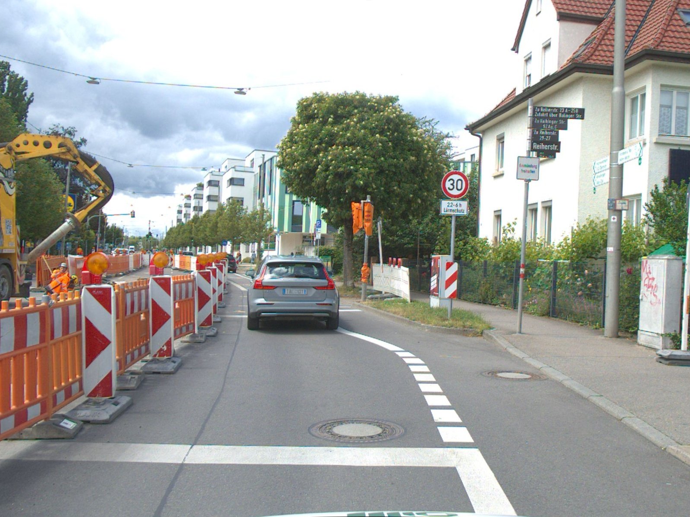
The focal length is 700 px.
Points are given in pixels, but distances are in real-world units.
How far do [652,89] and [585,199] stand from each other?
3.75 m

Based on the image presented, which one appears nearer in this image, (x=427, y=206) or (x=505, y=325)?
(x=505, y=325)

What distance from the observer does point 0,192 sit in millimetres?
17128

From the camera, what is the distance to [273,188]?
75.1 meters

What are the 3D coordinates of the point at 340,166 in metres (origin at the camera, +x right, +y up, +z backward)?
(-0.17, 2.97, -23.60)

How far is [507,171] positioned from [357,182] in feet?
27.4

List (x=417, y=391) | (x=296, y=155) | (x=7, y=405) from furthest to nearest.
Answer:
(x=296, y=155) > (x=417, y=391) > (x=7, y=405)

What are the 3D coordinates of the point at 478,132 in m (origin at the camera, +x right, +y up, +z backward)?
(6.23, 5.61, -32.43)

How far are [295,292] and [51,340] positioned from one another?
24.3 ft

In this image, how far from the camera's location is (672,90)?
20994mm

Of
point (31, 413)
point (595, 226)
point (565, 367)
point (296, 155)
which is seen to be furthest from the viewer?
point (296, 155)

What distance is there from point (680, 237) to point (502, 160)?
18.6 meters

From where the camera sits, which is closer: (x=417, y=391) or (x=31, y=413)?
(x=31, y=413)

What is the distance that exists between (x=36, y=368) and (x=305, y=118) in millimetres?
21101

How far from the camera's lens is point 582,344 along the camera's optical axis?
11.9 m

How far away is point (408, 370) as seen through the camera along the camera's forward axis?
9291 millimetres

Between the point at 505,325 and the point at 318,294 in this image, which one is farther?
the point at 505,325

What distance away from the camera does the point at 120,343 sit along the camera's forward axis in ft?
25.3

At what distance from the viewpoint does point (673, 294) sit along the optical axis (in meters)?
11.3

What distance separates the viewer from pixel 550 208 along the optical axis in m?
25.2

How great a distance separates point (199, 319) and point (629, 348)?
7.83 metres

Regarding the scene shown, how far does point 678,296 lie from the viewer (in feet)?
44.4

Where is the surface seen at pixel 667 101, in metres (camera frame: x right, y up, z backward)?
(9.94, 4.61, -21.15)
